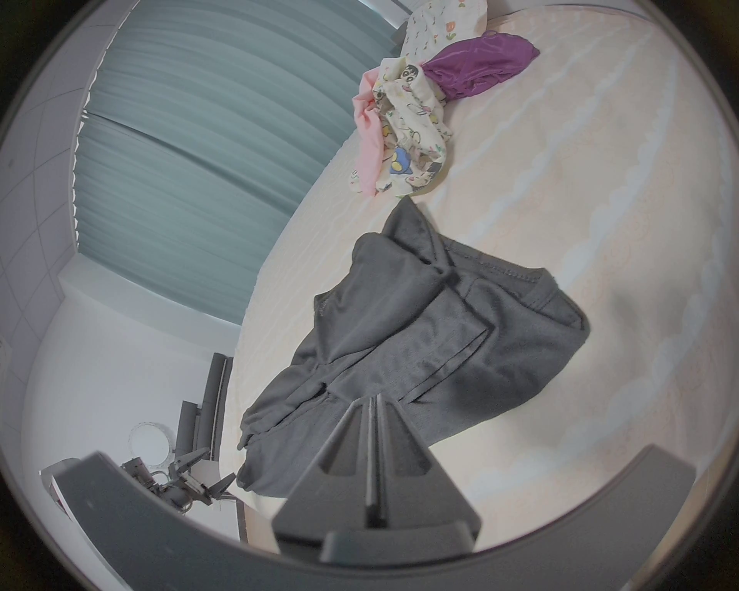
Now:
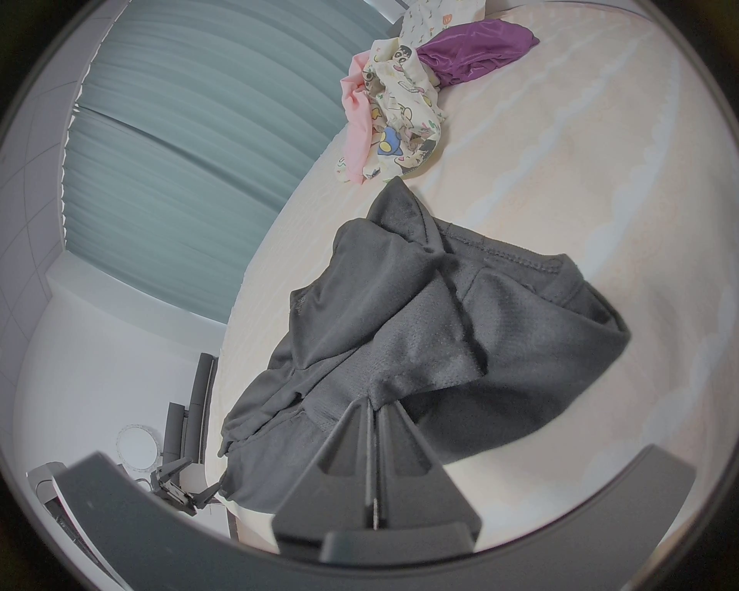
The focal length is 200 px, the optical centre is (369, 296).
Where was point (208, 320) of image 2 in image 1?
[220, 321]
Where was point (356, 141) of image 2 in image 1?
[369, 157]
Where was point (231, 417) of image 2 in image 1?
[251, 412]
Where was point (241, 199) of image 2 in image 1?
[252, 203]
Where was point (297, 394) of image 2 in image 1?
[322, 384]
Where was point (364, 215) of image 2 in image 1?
[379, 230]
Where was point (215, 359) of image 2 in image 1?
[228, 359]
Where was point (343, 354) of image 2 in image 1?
[366, 350]
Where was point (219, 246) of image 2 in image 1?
[231, 249]
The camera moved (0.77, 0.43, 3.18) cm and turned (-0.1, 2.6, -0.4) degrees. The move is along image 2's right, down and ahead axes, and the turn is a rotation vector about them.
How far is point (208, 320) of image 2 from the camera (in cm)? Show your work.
In image 1: (220, 321)
Lens distortion: too large to triangulate
Estimated depth ≈ 209.0 cm
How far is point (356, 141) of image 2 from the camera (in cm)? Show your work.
In image 1: (369, 157)
Lens distortion: too large to triangulate
Estimated depth ≈ 25.3 cm
